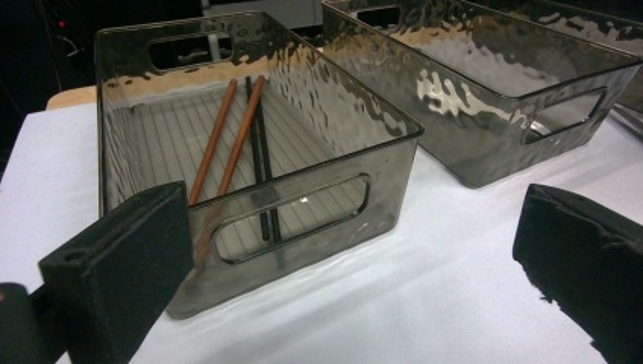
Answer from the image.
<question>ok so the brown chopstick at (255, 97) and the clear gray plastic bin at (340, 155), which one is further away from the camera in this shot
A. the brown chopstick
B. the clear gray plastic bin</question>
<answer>A. the brown chopstick</answer>
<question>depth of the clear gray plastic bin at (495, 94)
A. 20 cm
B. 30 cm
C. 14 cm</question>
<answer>A. 20 cm</answer>
